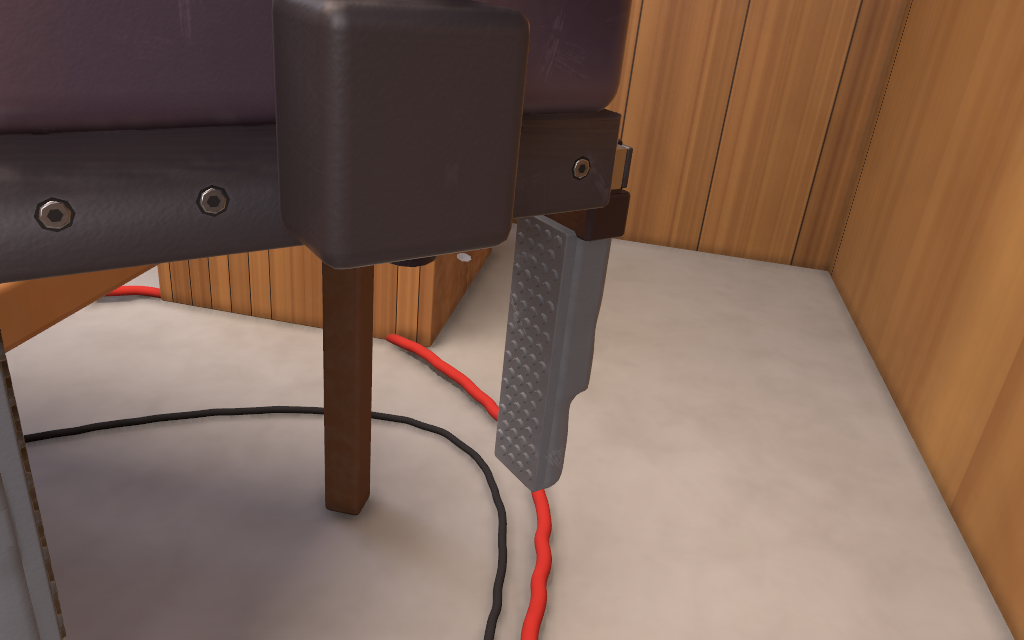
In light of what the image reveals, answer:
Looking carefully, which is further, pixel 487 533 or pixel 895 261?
pixel 895 261

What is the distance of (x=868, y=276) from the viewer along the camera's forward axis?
2.467 meters

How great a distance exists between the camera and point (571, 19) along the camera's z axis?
5.40 inches

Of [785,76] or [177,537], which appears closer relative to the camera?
[177,537]

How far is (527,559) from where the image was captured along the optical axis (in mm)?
1405

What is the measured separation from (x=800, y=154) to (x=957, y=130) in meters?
0.862

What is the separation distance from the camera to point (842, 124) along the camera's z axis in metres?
2.739

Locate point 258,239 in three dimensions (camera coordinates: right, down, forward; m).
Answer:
(-0.040, -0.013, 0.122)

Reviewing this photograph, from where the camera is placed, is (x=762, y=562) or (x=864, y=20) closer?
(x=762, y=562)

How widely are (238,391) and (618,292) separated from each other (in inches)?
50.53

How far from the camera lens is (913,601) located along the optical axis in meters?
1.402

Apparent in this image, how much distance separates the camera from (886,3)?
8.400 feet

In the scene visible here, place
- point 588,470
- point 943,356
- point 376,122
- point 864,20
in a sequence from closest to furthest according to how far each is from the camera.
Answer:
point 376,122, point 588,470, point 943,356, point 864,20

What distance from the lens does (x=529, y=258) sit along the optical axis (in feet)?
0.627

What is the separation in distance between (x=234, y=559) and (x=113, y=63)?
1385mm

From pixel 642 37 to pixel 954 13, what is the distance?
3.261 feet

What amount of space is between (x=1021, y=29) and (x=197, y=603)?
6.628 feet

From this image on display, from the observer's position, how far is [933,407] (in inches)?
71.80

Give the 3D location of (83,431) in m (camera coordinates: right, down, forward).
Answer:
(-0.895, 0.233, 1.610)

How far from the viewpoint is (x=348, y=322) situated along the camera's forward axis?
1286mm

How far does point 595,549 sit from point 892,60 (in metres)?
2.073

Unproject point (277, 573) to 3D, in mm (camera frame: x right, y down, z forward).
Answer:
(-401, 434, 1318)

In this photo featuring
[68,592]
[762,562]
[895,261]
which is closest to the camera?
[68,592]
